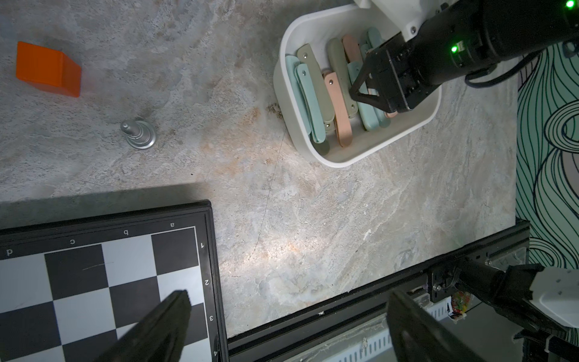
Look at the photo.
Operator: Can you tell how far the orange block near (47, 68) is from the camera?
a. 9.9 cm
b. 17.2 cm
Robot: b
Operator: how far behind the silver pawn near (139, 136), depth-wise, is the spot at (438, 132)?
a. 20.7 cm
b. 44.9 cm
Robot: a
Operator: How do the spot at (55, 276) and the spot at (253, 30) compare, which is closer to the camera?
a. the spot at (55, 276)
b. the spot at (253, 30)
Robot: a
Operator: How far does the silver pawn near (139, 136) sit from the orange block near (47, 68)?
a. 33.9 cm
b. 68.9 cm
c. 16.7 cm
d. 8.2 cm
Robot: d
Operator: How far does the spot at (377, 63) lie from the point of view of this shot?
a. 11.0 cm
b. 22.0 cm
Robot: b
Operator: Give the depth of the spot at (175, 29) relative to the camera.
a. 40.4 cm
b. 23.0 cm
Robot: b
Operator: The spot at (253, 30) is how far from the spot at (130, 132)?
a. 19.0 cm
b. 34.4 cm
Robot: a
